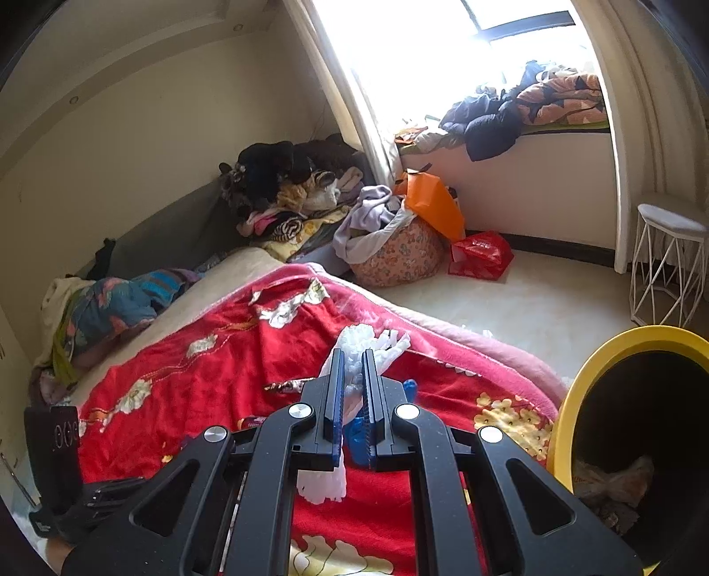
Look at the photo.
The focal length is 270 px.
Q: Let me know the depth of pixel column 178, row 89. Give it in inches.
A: Roughly 63.1 in from the viewpoint.
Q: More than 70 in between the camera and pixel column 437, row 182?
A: no
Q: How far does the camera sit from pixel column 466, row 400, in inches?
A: Pixel column 466, row 400 sits about 9.5 in away.
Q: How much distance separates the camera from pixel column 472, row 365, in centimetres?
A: Roughly 27.8 cm from the viewpoint.
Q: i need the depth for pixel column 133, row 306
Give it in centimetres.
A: It's 108.5 cm away.
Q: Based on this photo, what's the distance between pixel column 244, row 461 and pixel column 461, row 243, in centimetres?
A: Best guess: 149.6 cm.
